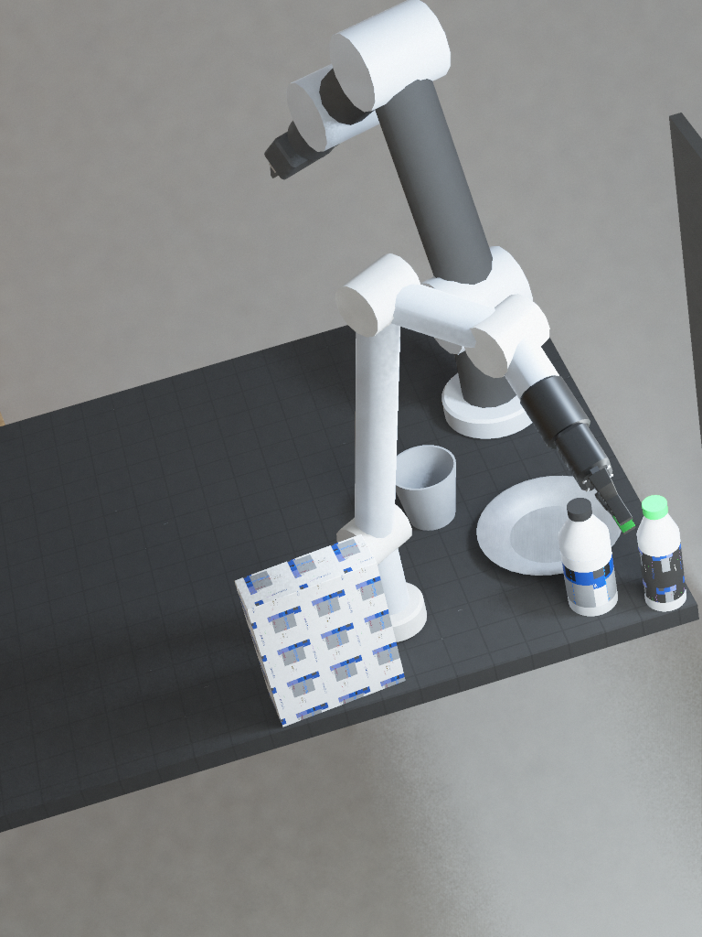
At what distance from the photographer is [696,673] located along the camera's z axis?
363.9 centimetres

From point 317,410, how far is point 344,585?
61.5cm

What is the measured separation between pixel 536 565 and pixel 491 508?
123 millimetres

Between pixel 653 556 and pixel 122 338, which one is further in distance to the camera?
pixel 122 338

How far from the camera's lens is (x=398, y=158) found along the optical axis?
8.642 feet

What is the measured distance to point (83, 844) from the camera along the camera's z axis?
360.1cm

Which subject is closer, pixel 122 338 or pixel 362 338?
pixel 362 338

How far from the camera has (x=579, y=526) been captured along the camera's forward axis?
2.436 m

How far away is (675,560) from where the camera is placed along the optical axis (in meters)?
2.445

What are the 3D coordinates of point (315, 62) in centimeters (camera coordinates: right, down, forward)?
(-9.9, -113.8, 565.5)

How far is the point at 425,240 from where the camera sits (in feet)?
8.803

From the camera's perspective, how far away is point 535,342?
2.124 meters

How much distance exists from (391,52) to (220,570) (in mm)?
718

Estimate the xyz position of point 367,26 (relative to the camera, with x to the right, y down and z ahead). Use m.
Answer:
(0.022, -0.561, 2.561)

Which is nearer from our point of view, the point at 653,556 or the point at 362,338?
the point at 362,338

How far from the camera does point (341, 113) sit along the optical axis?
110.92 inches

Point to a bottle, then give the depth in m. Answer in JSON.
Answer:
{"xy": [661, 556], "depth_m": 2.434}

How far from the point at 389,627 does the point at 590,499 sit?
386 mm
